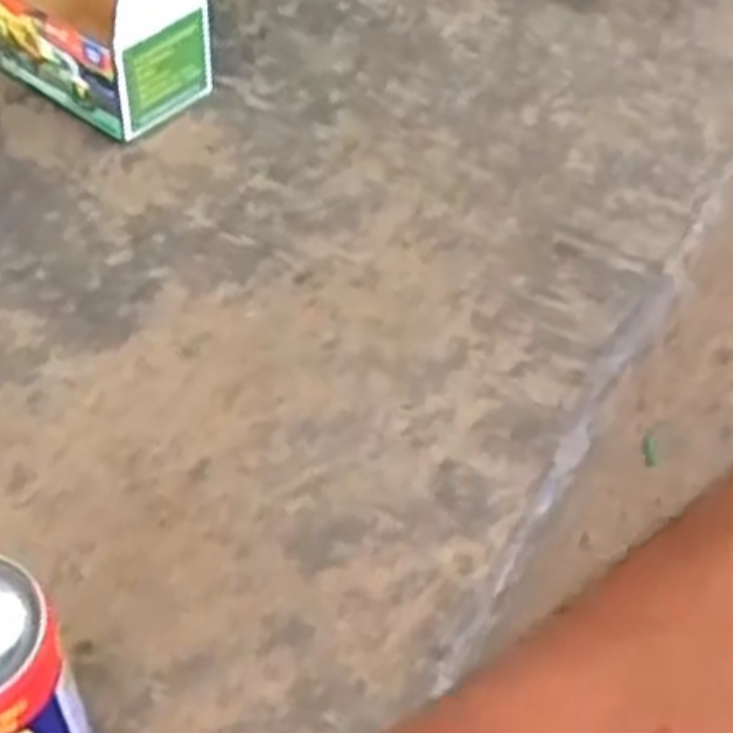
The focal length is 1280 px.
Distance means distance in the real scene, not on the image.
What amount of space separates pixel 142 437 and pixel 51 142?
26.4 cm

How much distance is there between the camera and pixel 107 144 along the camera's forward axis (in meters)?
0.90

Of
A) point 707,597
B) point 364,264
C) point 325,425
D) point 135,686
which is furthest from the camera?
point 364,264

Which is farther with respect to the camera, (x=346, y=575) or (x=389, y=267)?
(x=389, y=267)

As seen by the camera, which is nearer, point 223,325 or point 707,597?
point 707,597

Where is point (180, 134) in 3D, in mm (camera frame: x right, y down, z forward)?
(-133, -166, 917)

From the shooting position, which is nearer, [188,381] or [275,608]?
[275,608]

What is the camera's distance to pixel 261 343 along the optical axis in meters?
0.79

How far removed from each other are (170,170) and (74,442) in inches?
9.04

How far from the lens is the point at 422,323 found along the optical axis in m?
0.80

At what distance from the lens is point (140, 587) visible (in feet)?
2.22

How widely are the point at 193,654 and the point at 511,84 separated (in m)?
0.50

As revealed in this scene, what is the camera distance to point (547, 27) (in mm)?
992

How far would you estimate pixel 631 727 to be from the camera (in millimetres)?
203

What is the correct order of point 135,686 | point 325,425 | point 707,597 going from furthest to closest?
point 325,425, point 135,686, point 707,597

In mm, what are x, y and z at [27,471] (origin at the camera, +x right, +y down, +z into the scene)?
(-190, 59, 735)

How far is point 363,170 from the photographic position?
868mm

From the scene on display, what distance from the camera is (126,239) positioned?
0.83m

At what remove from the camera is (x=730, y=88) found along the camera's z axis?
0.94m

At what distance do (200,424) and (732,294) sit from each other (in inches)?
14.53

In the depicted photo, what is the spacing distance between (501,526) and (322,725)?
148 millimetres

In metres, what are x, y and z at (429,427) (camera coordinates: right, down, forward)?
(0.037, 0.035, 0.749)

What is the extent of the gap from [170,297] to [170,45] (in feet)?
0.61
